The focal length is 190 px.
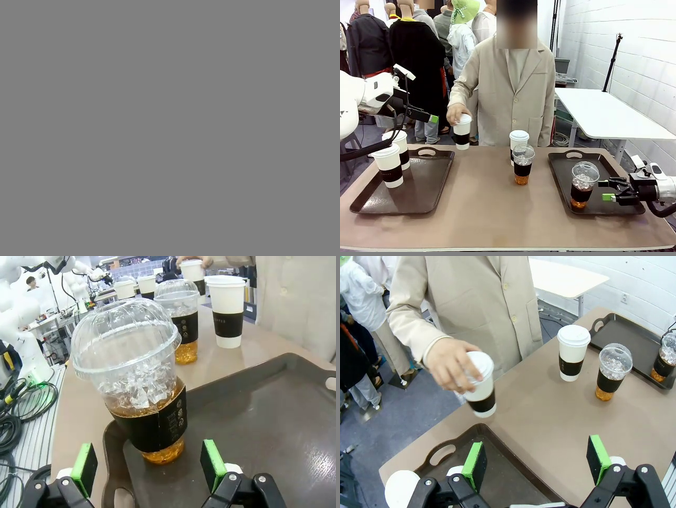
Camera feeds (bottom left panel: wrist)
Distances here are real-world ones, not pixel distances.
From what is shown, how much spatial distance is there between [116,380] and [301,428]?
249 millimetres

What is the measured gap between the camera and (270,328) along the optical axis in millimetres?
545

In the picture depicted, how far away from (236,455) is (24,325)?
898 millimetres

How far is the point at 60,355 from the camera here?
2759 millimetres

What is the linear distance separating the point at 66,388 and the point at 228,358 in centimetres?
38.2

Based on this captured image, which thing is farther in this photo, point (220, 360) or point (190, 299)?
point (220, 360)

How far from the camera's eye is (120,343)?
0.129 meters

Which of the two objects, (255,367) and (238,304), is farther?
(238,304)

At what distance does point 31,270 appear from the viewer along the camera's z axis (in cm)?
59.8

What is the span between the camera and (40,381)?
0.725 meters

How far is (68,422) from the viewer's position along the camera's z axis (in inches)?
12.32

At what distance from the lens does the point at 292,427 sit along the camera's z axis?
0.225 m

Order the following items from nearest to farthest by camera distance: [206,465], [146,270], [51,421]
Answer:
[206,465] → [51,421] → [146,270]

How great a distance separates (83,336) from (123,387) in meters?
0.048

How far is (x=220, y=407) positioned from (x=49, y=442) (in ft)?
1.586

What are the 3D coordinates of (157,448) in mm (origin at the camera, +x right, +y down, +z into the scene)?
(-11, 62, 188)

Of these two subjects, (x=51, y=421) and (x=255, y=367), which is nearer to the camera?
(x=255, y=367)

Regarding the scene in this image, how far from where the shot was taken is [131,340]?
0.428 ft

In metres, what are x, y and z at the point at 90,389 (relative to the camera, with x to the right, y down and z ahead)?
(-0.170, 0.006, 0.392)

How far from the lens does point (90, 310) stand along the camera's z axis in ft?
7.126

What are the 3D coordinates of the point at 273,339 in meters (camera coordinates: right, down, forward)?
(0.283, -0.127, 0.448)

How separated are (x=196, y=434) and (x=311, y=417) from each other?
7.16 inches

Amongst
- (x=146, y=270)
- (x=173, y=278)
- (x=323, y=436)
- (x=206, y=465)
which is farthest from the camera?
(x=146, y=270)
